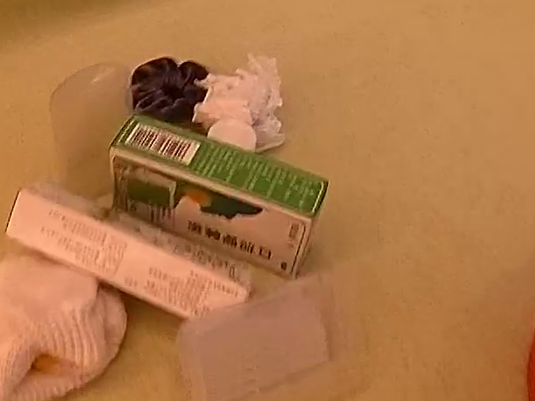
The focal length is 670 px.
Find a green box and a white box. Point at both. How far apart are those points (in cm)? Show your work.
Green box: pixel (248, 205), depth ≈ 31.7 cm
White box: pixel (170, 273), depth ≈ 31.1 cm
Difference in the image plane ≈ 5.0 cm
Depth difference = 31.7 - 31.1 = 0.6 cm
Distance = sqrt(difference in the image plane^2 + depth difference^2) = sqrt(5.0^2 + 0.6^2) = 5.0 cm
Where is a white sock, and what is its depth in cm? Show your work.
Pixel: (47, 324)
Edges: (13, 256), (72, 389)
Apparent size = sqrt((72 - 13)^2 + (389 - 256)^2) = 145 px
Real size ≈ 7.2 cm
Depth = focal length * real size / apparent size = 670 * 7.2 / 145 = 33.3 cm
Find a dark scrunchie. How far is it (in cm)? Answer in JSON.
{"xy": [165, 89], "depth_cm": 39.2}
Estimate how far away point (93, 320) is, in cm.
31.5
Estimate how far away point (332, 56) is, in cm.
44.9
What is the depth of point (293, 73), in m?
0.440
